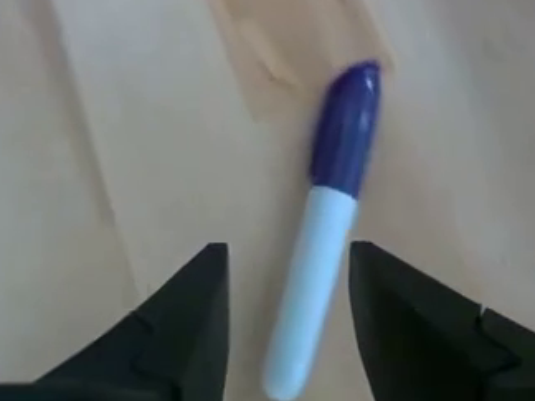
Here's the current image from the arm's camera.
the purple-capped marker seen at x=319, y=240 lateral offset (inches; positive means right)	+0.3
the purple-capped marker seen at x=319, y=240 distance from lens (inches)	5.3
